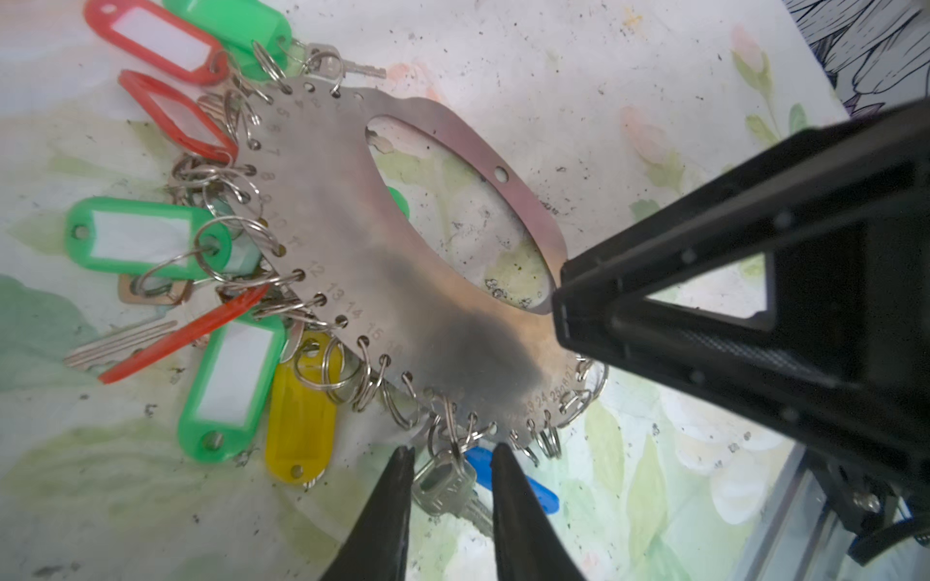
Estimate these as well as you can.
Question: Tell me, which is closer to the gripper's fingertips: the tags at column 173, row 347 or the yellow tag at column 302, row 418?
Answer: The yellow tag.

Question: If the silver key at column 442, row 483 were picked up and set down at the tags at column 173, row 347, which way would it have moved across the image: left or right?
Answer: Left.

Question: Picture-wise, does getting the tags at column 173, row 347 to the silver key at column 442, row 483 require moving it down or up?
Answer: Down.

